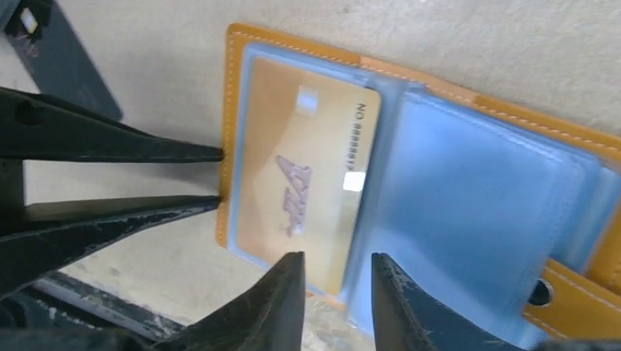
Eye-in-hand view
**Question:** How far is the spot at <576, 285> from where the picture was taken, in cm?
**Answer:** 13.1 centimetres

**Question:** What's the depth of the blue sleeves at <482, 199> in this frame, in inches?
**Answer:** 5.5 inches

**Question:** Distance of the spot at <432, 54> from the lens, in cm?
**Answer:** 15.3 centimetres

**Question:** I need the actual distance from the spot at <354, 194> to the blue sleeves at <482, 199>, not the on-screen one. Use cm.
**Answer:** 4.9 centimetres

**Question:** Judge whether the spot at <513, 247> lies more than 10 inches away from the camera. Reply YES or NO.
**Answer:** NO

